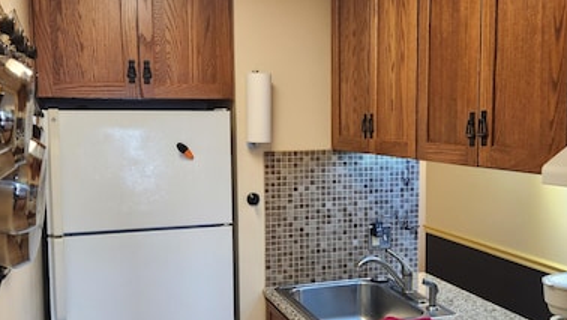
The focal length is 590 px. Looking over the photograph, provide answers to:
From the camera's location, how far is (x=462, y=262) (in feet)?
11.9

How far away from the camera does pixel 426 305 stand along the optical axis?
2.38 metres

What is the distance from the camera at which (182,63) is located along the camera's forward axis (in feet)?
8.52

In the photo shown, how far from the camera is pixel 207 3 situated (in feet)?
8.58

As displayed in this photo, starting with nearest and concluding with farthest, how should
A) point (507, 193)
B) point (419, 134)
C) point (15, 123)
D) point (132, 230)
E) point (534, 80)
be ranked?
point (15, 123), point (534, 80), point (419, 134), point (132, 230), point (507, 193)

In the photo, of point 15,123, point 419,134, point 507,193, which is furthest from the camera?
point 507,193

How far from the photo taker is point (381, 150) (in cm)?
236

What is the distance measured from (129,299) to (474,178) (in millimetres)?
2199

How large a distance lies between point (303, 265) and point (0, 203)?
178 centimetres

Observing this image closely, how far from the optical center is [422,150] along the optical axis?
2.07 m

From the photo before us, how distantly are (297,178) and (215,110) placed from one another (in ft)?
1.64

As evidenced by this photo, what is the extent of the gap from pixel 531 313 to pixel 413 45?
5.50 ft

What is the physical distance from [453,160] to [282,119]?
1.02 meters

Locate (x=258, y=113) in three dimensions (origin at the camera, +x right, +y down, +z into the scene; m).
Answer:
(-0.11, -0.20, 2.60)

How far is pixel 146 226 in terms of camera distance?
2.48 metres

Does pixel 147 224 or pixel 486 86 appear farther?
pixel 147 224

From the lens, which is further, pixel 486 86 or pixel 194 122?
pixel 194 122

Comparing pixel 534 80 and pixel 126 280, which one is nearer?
pixel 534 80

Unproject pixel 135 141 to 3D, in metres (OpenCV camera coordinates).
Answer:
(-0.61, -0.07, 2.45)

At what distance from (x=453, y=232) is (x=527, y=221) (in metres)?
0.62

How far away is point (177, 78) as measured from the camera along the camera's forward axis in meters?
2.60

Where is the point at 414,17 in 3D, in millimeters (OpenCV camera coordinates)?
(465, -504, 2089)

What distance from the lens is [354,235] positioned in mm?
2840
